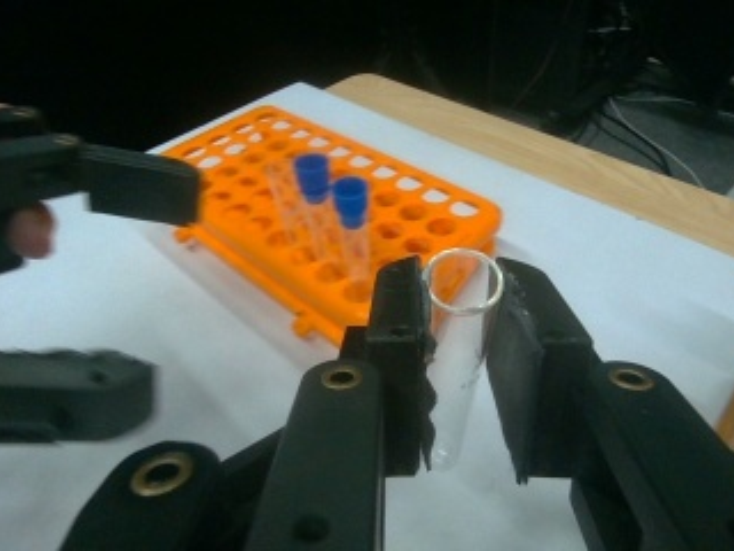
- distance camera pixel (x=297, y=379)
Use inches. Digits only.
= 11.2
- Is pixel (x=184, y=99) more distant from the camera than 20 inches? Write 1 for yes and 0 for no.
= 1
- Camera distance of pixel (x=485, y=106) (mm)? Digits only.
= 1548
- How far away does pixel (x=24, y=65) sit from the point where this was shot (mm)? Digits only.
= 824
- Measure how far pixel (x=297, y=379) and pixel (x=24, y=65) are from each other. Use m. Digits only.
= 0.831
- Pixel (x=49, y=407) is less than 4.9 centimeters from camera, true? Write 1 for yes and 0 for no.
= 0
